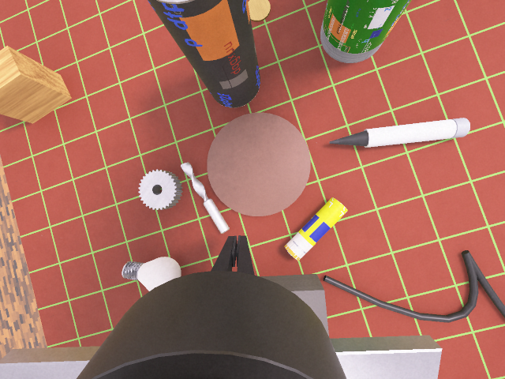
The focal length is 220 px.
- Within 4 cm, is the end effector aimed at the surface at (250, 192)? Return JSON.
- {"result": true}
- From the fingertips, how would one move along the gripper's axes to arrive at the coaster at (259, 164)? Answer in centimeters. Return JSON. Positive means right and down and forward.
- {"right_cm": 1.9, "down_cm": -5.1, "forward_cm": 7.0}
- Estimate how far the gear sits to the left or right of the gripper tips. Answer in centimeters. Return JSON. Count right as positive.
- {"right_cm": -8.8}
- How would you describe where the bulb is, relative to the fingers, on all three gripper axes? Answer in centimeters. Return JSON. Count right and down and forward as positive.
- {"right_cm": -8.0, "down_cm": 4.4, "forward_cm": 3.4}
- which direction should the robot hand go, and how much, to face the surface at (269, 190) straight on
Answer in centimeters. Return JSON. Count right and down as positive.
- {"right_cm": 2.8, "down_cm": -2.6}
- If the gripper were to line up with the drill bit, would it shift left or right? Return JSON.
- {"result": "left"}
